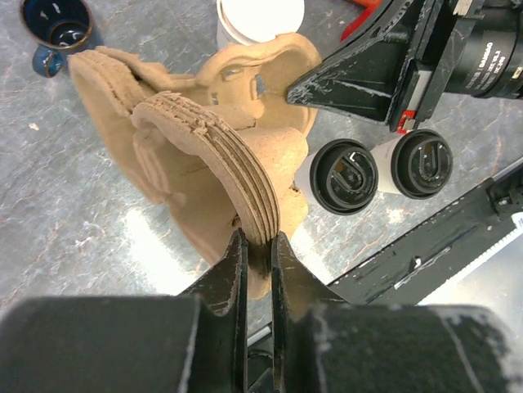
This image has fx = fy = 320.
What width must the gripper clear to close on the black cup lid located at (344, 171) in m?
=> 0.082 m.
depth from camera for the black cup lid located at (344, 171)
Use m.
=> 0.364 m.
